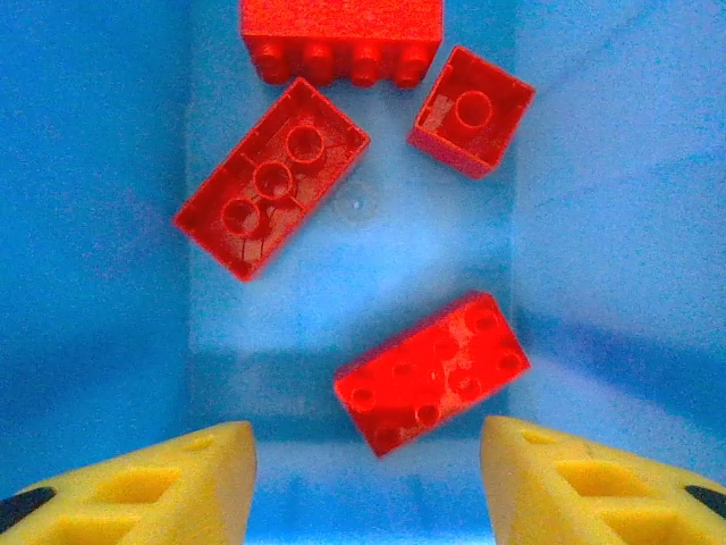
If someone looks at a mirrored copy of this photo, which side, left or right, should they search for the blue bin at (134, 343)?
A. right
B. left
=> A
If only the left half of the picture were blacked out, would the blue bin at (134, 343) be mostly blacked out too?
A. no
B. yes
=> B
